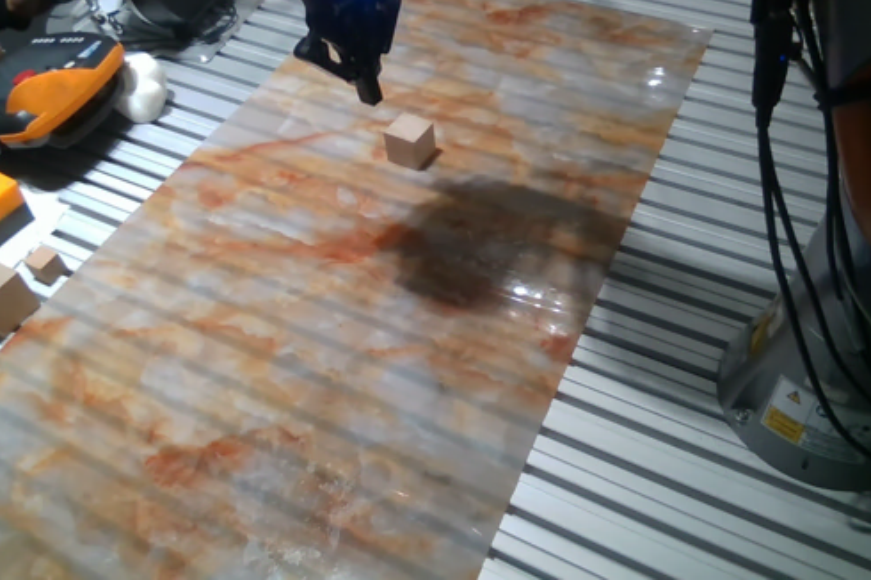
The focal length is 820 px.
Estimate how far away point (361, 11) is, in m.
0.772
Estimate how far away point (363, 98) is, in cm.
82.4
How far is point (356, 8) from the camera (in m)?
0.767
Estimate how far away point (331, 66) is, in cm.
76.8
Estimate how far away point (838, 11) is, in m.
0.493
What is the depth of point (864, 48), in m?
0.485
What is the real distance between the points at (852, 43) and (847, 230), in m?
0.129
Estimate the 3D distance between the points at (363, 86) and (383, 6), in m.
0.080
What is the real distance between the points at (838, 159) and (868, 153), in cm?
2.7
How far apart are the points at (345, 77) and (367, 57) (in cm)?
4.0
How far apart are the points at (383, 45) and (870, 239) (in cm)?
49.1
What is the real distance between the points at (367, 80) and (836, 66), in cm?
45.5
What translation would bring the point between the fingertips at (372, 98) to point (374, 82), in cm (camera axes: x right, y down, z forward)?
0.4, -1.3, -1.5
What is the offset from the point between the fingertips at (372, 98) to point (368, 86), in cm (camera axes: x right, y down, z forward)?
0.0, -0.7, -2.6
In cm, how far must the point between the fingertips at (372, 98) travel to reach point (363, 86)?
2.8
